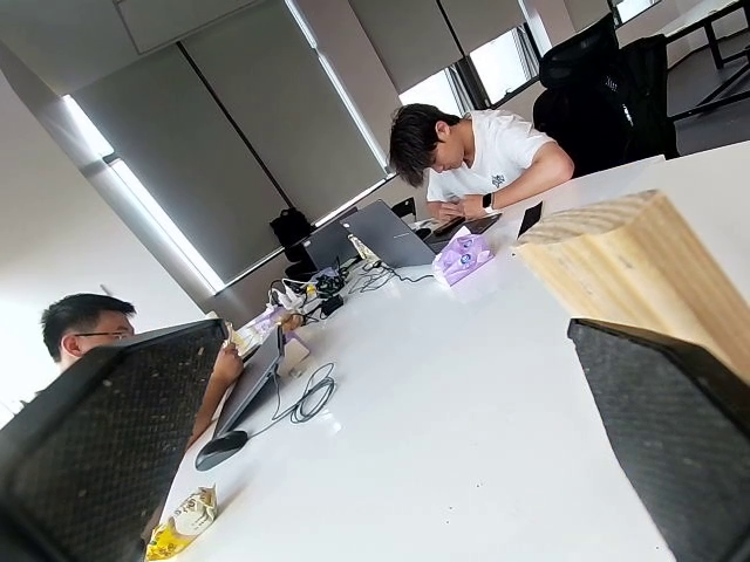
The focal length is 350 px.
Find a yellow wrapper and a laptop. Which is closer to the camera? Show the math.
Yellow wrapper: at (193, 515), depth ≈ 47.7 cm
Laptop: at (376, 225), depth ≈ 97.0 cm
Comparison: 47.7 < 97.0
Closer to the camera: yellow wrapper
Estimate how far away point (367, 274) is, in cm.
128.1
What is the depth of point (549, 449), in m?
0.313
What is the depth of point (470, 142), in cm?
112.3
